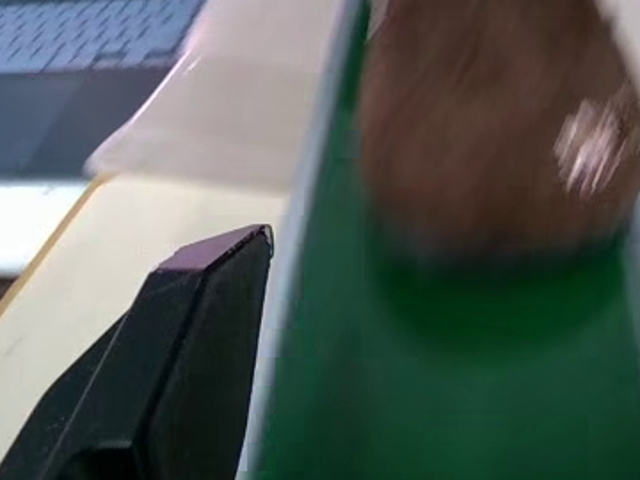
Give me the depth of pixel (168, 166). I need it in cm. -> 31.0 cm, roughly.
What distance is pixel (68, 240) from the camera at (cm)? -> It's about 29.0 cm away.
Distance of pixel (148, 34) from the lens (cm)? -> Pixel (148, 34) sits about 52.8 cm away.
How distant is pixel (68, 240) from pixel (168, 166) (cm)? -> Close to 5.1 cm.
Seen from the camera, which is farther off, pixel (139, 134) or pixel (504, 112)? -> Pixel (139, 134), by depth.
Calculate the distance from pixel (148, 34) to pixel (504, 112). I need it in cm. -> About 43.4 cm.
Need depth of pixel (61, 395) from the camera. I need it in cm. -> I'd say 6.9 cm.
